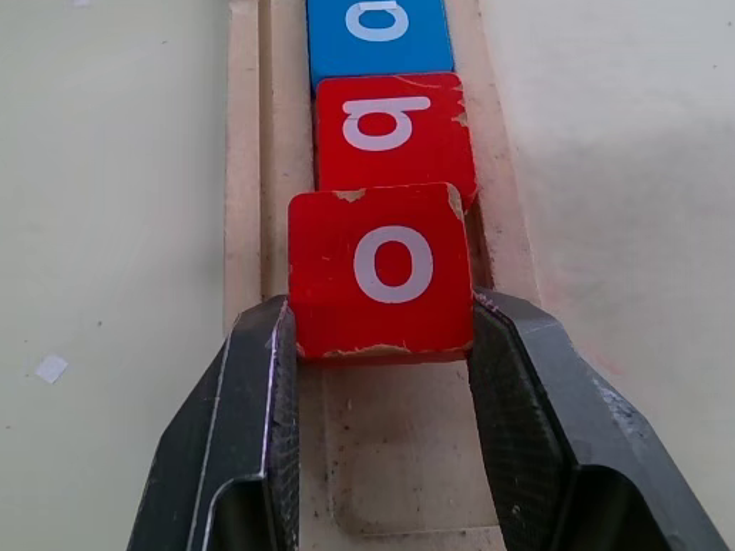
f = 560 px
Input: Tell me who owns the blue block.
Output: Can't tell from the photo.
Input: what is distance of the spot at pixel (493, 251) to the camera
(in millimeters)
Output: Roughly 111 mm
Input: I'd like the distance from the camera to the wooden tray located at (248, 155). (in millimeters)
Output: Roughly 116 mm
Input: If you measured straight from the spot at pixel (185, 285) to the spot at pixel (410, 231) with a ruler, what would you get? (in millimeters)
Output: Roughly 46 mm
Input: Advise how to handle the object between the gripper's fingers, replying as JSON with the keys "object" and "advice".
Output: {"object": "red block with a white letter", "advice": "Keep an even grip on its two opposite sides, and lift it straight up so it doesn't knock the neighbouring block or the tray's sides."}
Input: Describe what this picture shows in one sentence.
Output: A dark two-fingered gripper holds a red block marked with a white letter "o" above a pale tray that also contains another red lettered block and a blue one.
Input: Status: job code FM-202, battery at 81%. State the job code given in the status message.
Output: FM-202
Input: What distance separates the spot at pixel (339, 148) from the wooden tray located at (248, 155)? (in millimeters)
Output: Roughly 20 mm
